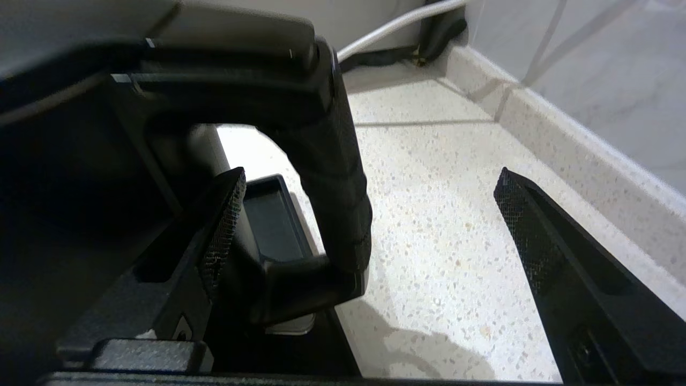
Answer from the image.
please estimate depth for the point at 389,103
Report lengths in mm. Roughly is fine. Say it as you would aloud. -> Four hundred seventeen millimetres
What's the camera's distance to the handle at 332,187 in mm? Roughly is fine. Say it as you would aloud. -> One hundred nine millimetres
How much distance separates the camera from the point at 411,163 in mm? Roughly is fine. Say it as you would aloud. -> Three hundred forty-nine millimetres
Distance of the point at 16,97 from the lens in mm? Roughly is fine. Say it as you would aloud. -> Sixty-eight millimetres
